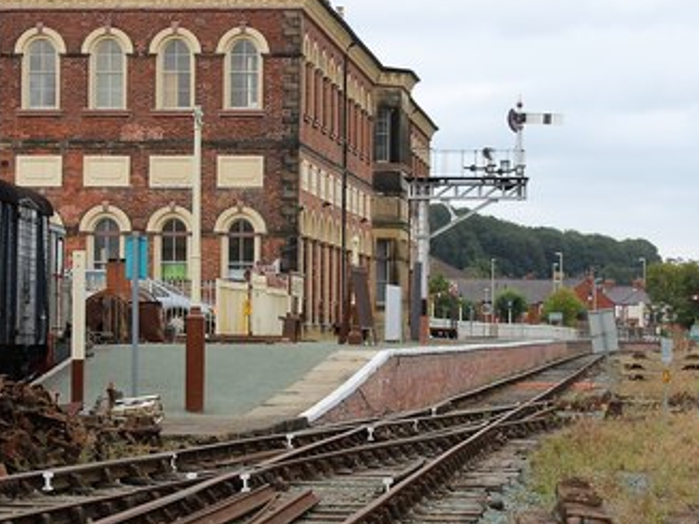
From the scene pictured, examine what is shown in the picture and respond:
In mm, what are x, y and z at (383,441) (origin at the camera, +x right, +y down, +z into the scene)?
(393, 2073, 23473)

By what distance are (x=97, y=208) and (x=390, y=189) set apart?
22.5m

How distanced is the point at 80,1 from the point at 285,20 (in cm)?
504

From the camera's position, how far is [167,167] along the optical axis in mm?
49397

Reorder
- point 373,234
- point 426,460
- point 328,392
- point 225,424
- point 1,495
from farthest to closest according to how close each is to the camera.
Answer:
point 373,234 > point 328,392 > point 225,424 > point 426,460 > point 1,495

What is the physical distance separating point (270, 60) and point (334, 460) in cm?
3062

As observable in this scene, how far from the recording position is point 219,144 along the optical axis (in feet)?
164

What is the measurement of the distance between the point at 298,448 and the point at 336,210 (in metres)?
36.7

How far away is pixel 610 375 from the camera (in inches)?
2146

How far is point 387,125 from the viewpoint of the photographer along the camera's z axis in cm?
7139

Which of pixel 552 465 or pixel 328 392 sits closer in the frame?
pixel 552 465

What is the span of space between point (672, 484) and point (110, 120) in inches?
1313

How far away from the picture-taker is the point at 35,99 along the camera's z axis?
49.7m

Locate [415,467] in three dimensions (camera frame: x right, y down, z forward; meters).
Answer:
(0.61, 1.88, 18.69)

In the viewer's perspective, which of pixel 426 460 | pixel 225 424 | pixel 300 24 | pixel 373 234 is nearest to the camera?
pixel 426 460

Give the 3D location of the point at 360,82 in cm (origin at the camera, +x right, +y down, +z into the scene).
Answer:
(34, -571, 6413)

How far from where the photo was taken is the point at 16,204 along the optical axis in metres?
26.5

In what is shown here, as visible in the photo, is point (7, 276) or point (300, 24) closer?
point (7, 276)

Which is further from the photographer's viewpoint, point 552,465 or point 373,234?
point 373,234

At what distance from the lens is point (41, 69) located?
4977cm

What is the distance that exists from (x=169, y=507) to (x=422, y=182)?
5104 centimetres

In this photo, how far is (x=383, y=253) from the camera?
237 feet

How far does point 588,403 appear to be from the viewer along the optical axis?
35.4m
